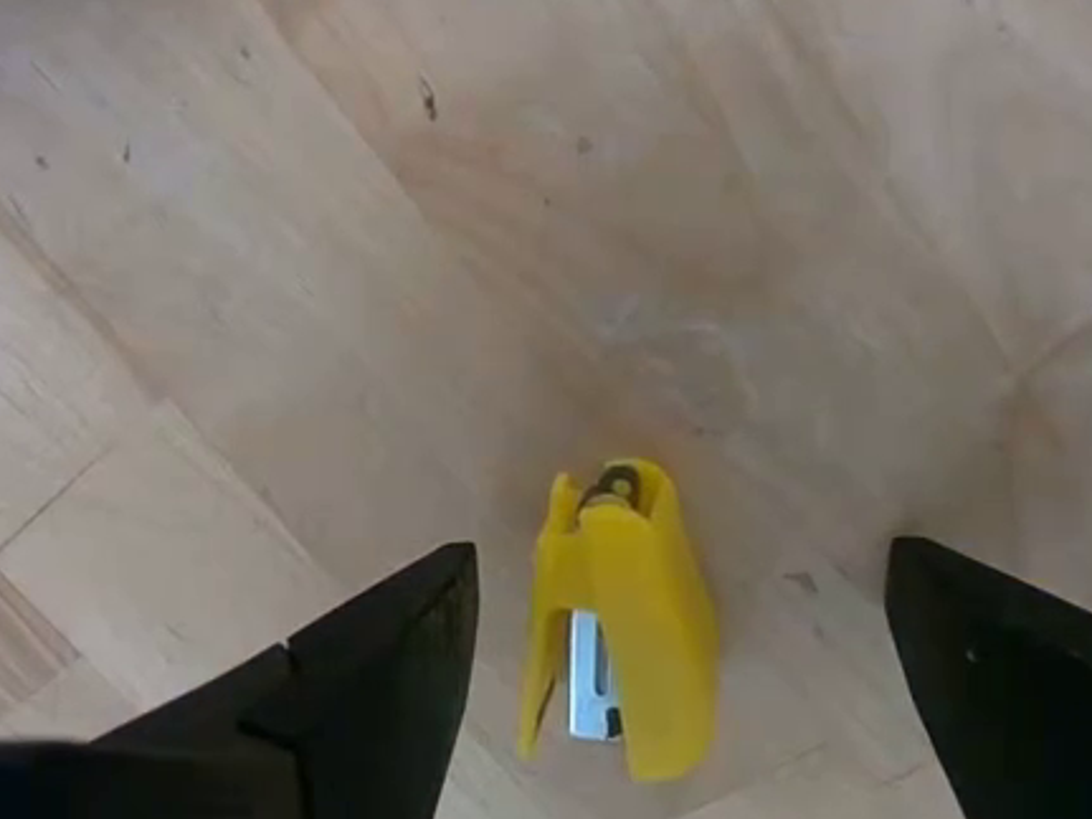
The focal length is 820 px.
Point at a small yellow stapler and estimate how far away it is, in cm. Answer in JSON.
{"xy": [622, 625], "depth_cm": 9.7}
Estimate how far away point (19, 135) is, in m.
0.103
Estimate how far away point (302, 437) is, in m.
0.111
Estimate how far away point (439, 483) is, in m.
0.110
